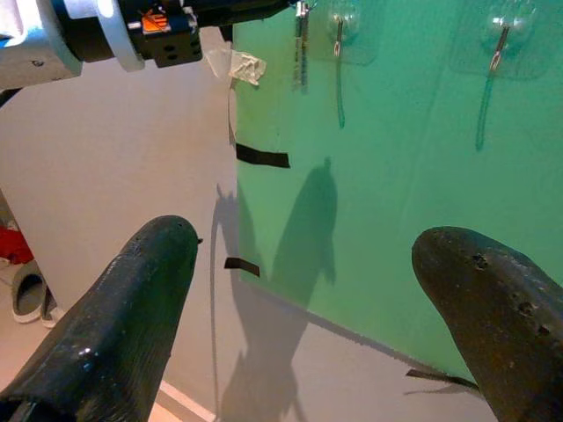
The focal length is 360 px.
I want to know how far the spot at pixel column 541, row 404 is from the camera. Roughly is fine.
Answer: 6 cm from the camera.
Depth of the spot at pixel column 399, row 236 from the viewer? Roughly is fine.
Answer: It's about 31 cm away.
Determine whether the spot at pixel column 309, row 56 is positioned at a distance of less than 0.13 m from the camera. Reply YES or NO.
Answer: NO
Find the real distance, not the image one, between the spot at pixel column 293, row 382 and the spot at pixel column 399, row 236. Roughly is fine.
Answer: Around 33 cm.
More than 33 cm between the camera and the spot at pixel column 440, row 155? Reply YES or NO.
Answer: NO
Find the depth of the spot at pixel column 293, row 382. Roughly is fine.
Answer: The spot at pixel column 293, row 382 sits about 52 cm away.
